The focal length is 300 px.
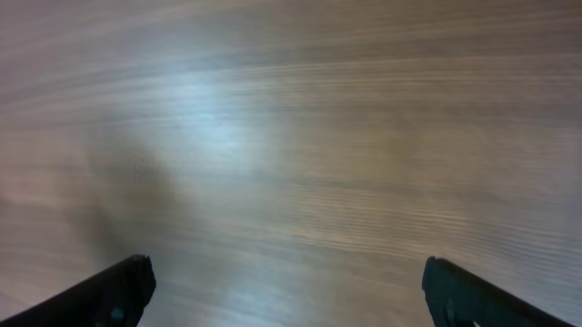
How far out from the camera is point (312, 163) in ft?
0.812

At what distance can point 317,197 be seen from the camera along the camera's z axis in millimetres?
248

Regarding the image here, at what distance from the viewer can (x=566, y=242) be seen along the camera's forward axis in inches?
7.51

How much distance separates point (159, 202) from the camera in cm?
31.0

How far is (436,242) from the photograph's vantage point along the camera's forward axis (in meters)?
0.218

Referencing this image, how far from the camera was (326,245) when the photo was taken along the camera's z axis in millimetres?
249

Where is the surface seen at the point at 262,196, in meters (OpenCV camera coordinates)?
(-0.023, 0.031, 0.266)

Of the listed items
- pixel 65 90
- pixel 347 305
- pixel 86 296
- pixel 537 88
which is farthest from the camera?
pixel 65 90

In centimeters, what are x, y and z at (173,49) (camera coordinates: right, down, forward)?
(-11.3, -11.1, 28.9)

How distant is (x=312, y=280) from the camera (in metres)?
0.256

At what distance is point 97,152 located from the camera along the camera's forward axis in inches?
13.27

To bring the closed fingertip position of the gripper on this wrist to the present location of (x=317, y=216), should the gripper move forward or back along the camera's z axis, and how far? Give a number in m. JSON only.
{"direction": "forward", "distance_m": 0.155}

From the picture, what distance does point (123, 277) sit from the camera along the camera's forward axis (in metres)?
0.079

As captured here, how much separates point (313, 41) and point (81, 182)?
1.035 ft

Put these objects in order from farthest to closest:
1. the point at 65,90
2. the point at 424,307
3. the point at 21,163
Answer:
the point at 21,163, the point at 65,90, the point at 424,307

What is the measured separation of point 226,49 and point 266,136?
8.9cm

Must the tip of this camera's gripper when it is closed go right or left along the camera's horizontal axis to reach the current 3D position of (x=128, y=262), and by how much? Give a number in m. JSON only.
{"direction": "left", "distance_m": 0.045}

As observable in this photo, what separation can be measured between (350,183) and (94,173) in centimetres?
29.6

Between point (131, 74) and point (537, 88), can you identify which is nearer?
point (537, 88)

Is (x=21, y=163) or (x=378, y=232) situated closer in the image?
(x=378, y=232)

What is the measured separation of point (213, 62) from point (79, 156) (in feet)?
0.698

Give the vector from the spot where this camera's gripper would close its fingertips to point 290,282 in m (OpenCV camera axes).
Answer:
(0.002, 0.072, 0.168)

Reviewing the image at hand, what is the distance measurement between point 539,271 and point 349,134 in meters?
0.158

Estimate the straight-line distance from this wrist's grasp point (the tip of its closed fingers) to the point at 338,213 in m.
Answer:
0.154

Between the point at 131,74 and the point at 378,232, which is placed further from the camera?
the point at 131,74

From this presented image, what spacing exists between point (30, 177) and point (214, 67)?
1.026ft

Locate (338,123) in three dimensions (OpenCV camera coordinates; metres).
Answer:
(0.040, -0.031, 0.237)
